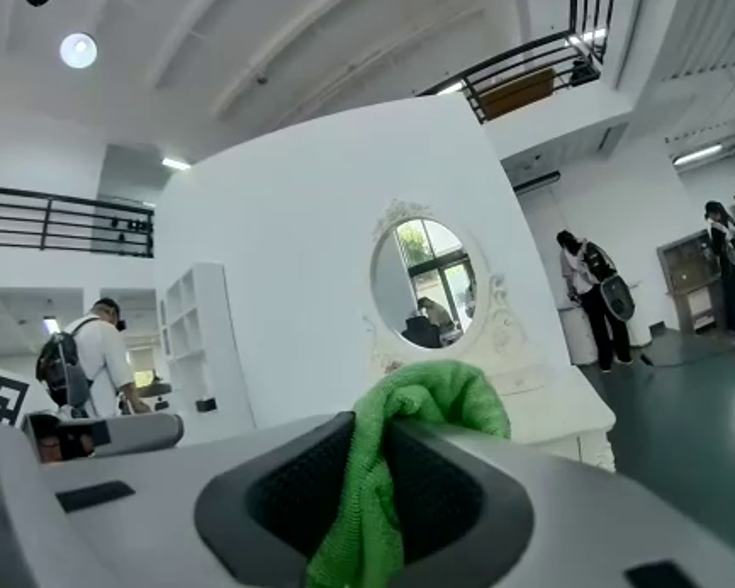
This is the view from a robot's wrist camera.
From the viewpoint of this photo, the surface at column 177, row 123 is 3.91 meters away.
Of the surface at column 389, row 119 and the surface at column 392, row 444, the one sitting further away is the surface at column 389, row 119.
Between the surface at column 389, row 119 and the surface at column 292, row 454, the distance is 1.46 meters.
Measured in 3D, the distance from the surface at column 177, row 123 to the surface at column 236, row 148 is 3.97 meters.
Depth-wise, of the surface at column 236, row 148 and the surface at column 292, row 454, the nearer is the surface at column 292, row 454.
